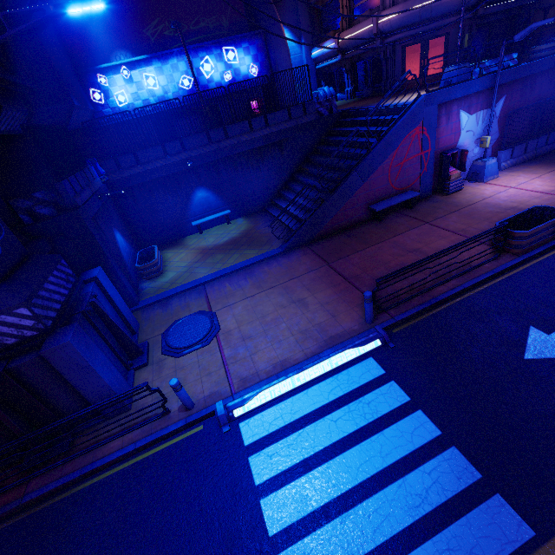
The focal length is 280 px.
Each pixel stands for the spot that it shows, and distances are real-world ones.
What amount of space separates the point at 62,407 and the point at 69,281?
11.3ft

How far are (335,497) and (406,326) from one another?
473 cm

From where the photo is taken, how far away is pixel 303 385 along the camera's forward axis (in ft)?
23.4

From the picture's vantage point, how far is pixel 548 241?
9.37 metres

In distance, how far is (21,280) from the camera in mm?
6508

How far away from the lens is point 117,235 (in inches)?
522

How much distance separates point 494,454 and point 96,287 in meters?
10.8

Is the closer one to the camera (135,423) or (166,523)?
(166,523)

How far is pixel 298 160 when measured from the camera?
1783 cm

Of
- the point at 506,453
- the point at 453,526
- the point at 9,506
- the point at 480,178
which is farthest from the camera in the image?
the point at 480,178

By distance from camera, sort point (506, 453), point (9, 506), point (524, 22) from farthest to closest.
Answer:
point (524, 22), point (9, 506), point (506, 453)

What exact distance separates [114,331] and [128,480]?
3.99m

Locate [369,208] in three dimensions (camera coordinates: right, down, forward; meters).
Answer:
(4.41, -3.30, 13.27)

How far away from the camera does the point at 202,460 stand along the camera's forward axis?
20.3 ft

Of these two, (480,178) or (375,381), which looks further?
(480,178)

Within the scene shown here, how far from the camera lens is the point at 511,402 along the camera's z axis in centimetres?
573

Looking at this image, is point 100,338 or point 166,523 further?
point 100,338

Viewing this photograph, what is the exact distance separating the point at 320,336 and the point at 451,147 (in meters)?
12.7

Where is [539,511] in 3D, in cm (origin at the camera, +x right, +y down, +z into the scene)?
(413, 368, 437)

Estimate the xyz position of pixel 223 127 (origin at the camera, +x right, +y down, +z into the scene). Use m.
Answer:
(-3.05, -8.41, 15.59)

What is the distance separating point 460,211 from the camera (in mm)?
12453

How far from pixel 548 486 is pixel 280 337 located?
20.0 feet

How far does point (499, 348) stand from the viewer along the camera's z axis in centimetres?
679
